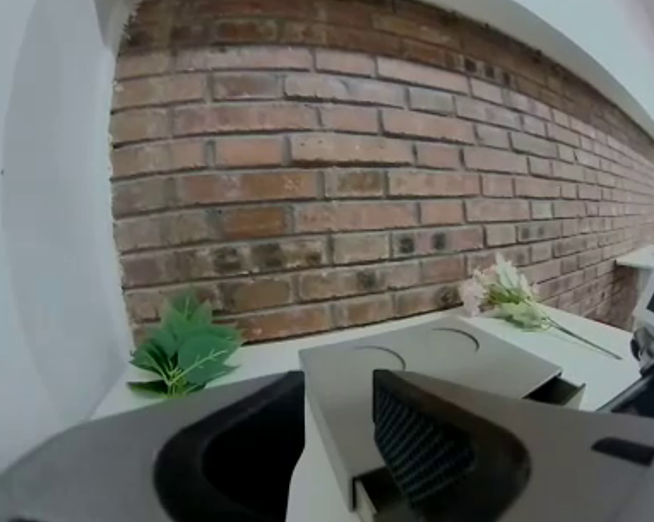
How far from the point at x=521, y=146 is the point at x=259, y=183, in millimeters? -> About 650 mm, straight-line.
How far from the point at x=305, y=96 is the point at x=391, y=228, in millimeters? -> About 285 mm, straight-line.
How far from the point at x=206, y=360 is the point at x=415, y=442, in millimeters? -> About 297 mm, straight-line.
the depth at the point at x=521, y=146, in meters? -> Looks like 0.534 m.
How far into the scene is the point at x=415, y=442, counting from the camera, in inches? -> 2.8 in or so.
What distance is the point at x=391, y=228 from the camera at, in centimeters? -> Close to 47.3 cm.
